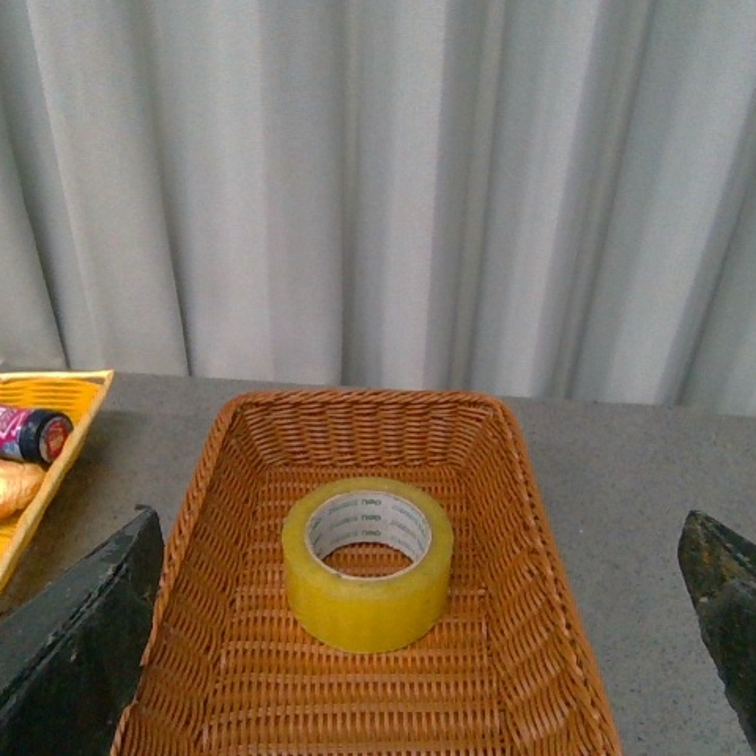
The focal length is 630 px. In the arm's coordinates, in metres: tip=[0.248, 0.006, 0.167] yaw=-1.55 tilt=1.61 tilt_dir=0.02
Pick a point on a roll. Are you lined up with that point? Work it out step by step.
Roll: at (367, 564)
Where the gripper would land if lowered straight down: below the picture
Error right in the picture: about -0.005 m
Error up in the picture: about 0.263 m
Picture right, in the arm's axes = (cos(yaw), sin(yaw)) = (cos(-1.55), sin(-1.55)) = (0.021, -1.000)
Picture up, in the arm's axes = (-sin(yaw), cos(yaw)) = (1.000, 0.021)
Move = error right * picture right + error up * picture up = -0.005 * (0.021, -1.000) + 0.263 * (1.000, 0.021) = (0.263, 0.011) m
Target = tip + move = (0.248, 0.006) + (0.263, 0.011) = (0.511, 0.017) m
Length of the move = sqrt(0.263^2 + 0.011^2) = 0.263 m
Lined up (within 0.02 m)? 0.263 >= 0.02, so no
